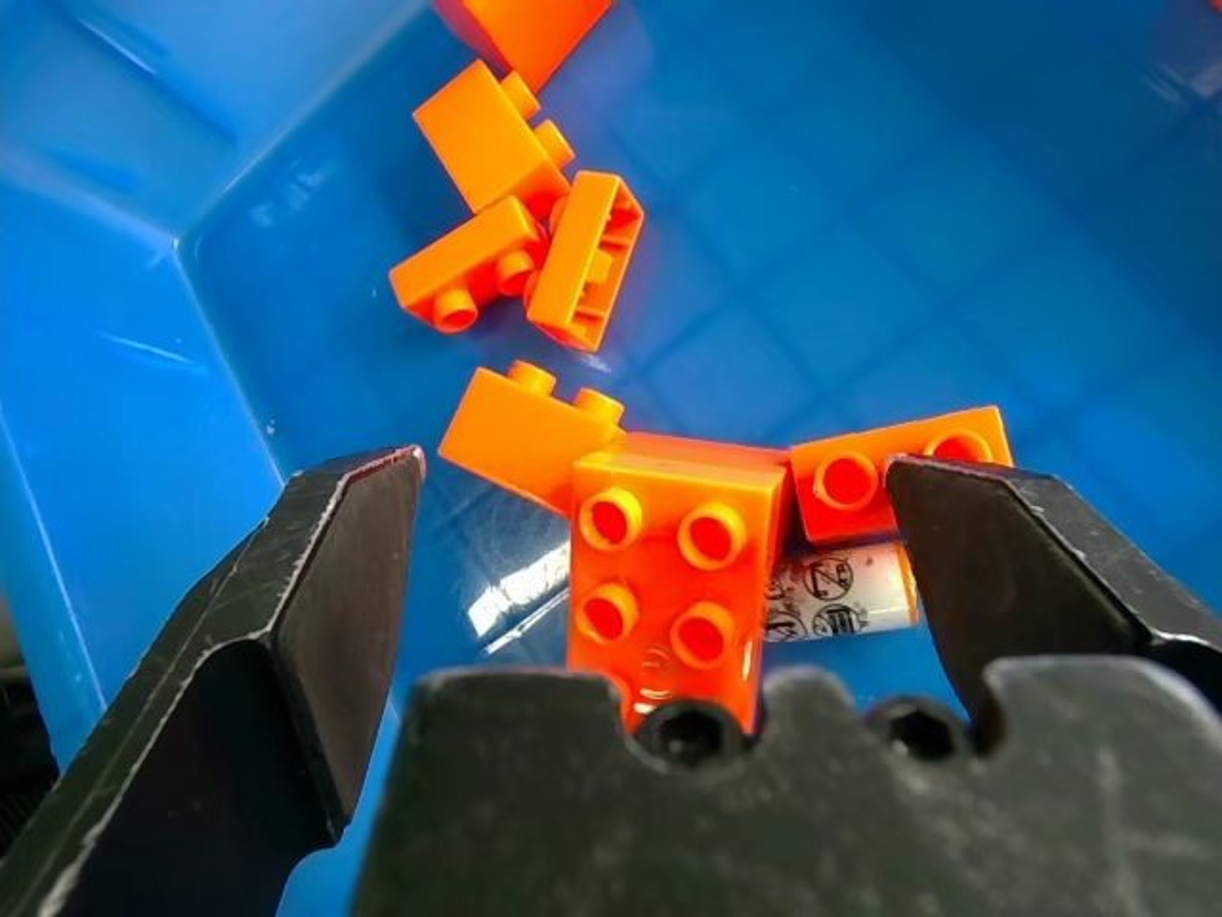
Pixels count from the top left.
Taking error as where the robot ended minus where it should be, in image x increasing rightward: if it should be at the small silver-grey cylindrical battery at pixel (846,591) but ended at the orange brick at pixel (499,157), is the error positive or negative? Negative.
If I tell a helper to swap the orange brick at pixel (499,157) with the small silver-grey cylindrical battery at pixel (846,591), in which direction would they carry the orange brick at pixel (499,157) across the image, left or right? Right.
